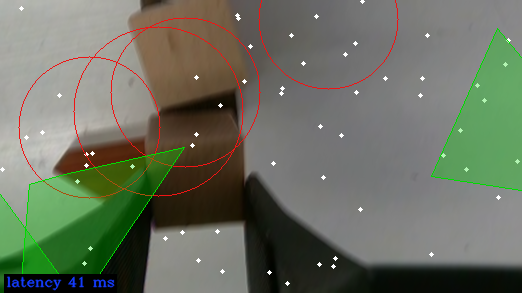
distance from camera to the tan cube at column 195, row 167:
0.137 m
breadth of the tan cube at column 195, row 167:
0.029 m
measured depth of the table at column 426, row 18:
0.252 m
